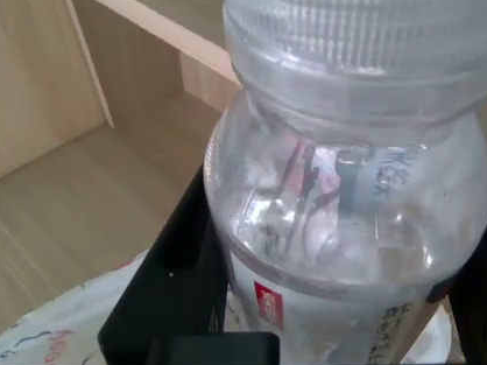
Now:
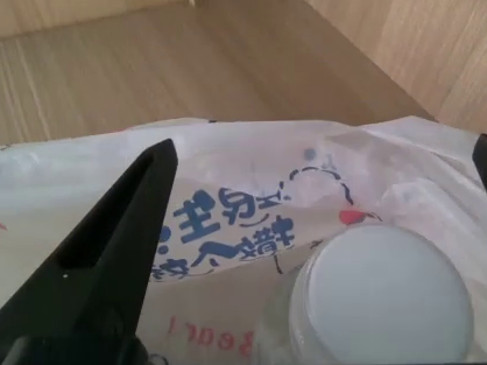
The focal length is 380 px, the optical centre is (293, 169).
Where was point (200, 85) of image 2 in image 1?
[142, 191]
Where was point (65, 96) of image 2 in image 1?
[39, 232]
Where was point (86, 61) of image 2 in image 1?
[44, 198]
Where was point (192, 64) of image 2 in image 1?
[130, 176]
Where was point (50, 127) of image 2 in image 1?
[38, 260]
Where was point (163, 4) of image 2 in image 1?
[88, 131]
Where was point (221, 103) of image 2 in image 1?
[162, 200]
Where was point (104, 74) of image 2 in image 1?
[63, 204]
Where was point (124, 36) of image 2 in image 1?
[66, 168]
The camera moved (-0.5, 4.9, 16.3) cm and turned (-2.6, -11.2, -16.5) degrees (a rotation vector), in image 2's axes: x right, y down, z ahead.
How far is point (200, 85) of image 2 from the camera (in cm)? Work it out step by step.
In image 1: (142, 191)
Lens distortion: small
Corrected for the turn = (142, 191) rotated by (2.6, 11.2, 16.5) degrees = (224, 142)
Shift in y = 142 - 85 = 57 px
Pixels from centre = 142 - 169 = -27 px
Depth = (focal length * move down - pixels from centre * move ahead) / shift = (380 * 4.9 - (-27) * 16.3) / 57 = (1862 - (-440.1)) / 57 = 2302.1 / 57 = 40.4 cm
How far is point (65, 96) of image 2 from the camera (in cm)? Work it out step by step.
In image 1: (39, 232)
Lens distortion: small
Corrected for the turn = (39, 232) rotated by (2.6, 11.2, 16.5) degrees = (131, 152)
Shift in x = 131 - 65 = 66 px
Pixels from centre = 131 - 293 = -162 px
Depth = (focal length * move right - pixels from centre * move ahead) / shift = (380 * (-0.5) - (-162) * 16.3) / 66 = (-190 - (-2640.6)) / 66 = 2450.6 / 66 = 37.1 cm
